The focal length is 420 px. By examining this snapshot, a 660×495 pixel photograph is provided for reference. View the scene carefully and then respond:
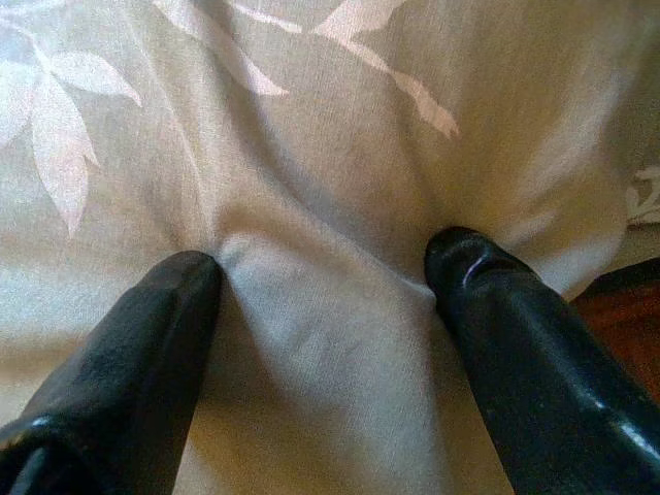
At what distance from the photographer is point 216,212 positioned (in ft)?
0.299

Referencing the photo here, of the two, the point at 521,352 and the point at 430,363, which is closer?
the point at 521,352

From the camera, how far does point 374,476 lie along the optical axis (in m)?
0.085

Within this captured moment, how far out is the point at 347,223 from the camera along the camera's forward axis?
0.093 metres

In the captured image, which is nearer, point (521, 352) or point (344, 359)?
point (521, 352)

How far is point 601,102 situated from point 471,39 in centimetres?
3.4

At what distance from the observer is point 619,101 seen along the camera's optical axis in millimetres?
92

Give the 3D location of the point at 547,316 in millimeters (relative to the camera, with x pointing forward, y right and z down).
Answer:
(64, 34, 11)

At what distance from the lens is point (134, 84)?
9.2 cm

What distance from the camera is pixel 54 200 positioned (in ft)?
0.308

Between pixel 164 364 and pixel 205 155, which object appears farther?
pixel 205 155

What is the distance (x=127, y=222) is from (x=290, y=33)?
0.055m

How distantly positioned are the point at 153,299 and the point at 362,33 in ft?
0.219

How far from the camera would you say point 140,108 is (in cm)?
9.2

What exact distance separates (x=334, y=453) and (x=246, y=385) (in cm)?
2.4

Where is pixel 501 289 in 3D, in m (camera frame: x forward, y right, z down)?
(0.073, 0.031, 0.008)

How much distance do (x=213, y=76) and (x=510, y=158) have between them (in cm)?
6.9

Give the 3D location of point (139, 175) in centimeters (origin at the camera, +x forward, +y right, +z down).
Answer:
(9.3, -4.2, -1.5)

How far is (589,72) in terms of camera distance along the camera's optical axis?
9.0 centimetres

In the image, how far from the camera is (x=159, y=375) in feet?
0.203
